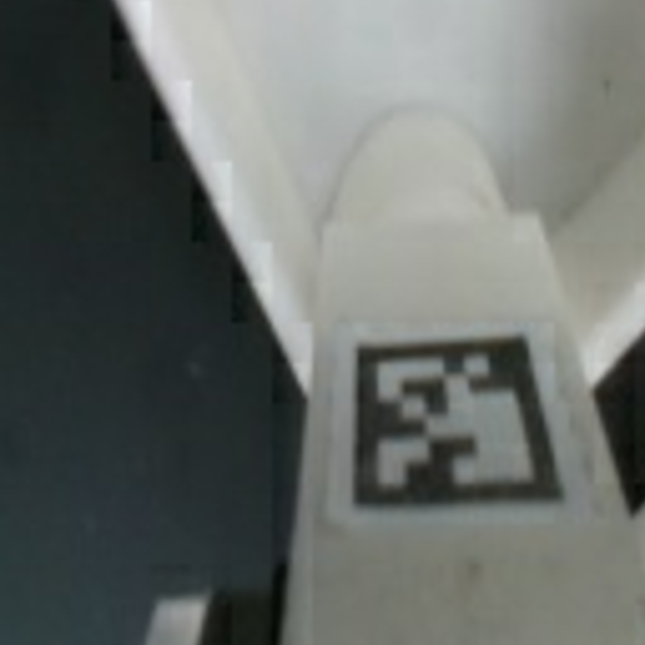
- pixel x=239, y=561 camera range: 16 centimetres
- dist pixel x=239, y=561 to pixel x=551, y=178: 7 centimetres
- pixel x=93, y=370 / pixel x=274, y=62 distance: 5 centimetres
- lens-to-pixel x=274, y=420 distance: 16 centimetres
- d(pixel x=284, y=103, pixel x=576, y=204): 5 centimetres
